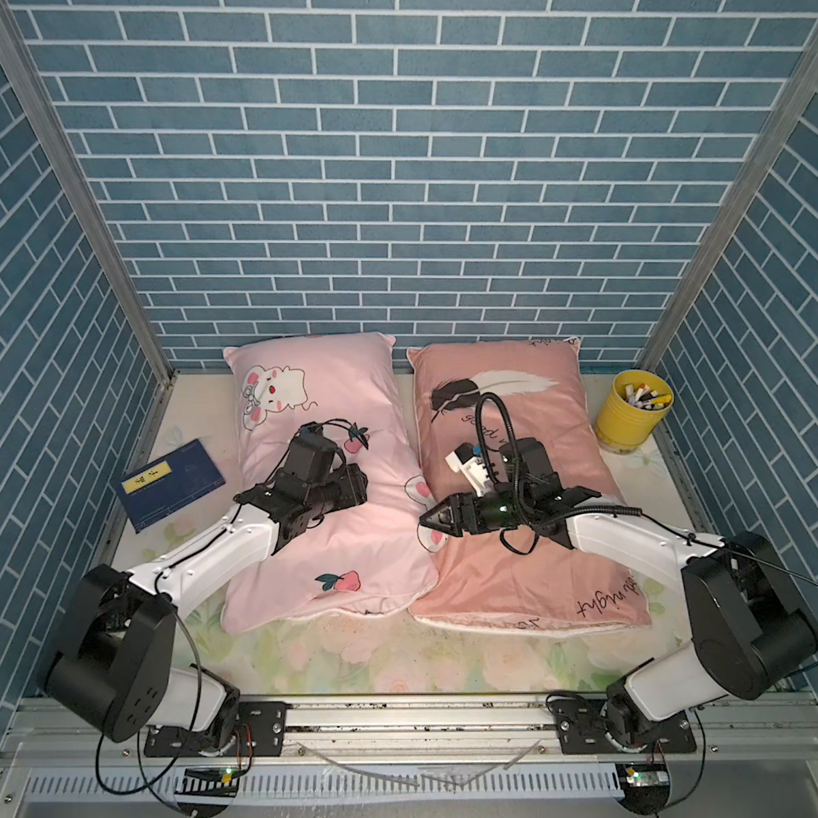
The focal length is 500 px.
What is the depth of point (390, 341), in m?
1.197
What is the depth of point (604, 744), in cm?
73.9
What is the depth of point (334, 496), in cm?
77.3
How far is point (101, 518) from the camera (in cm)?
100.6
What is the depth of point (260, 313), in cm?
114.4
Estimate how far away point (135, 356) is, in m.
1.150
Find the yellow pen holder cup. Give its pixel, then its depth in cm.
(634, 405), 99.4 cm
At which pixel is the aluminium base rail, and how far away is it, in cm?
(552, 752), 74.5 cm
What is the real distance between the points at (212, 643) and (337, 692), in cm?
22.4
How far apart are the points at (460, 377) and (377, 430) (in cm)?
25.7
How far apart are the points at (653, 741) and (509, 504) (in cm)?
37.1
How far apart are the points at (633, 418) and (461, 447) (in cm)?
40.3
